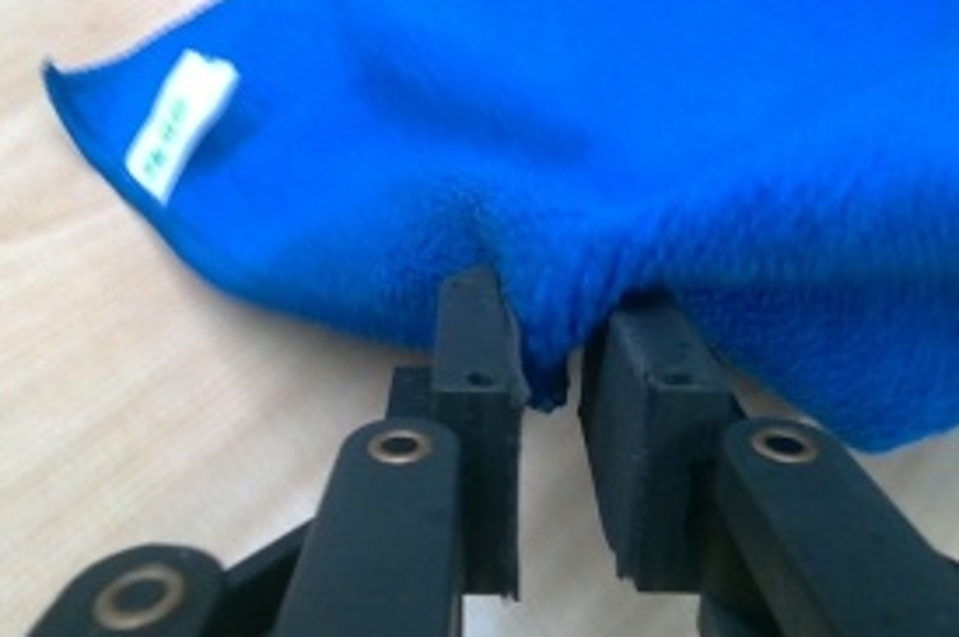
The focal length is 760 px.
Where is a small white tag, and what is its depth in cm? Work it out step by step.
Pixel: (201, 82)
Edge pixels: (140, 181), (216, 59)
Apparent span = √((216 - 140)² + (181 - 59)²) = 144 px
True span ≈ 3.4 cm
Distance = focal length × true span / apparent span = 760 × 3.4 / 144 = 17.9 cm
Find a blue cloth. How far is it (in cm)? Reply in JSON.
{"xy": [803, 92], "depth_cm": 17.5}
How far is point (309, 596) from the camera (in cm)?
5.4
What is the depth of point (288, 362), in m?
0.157
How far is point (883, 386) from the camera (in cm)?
11.5
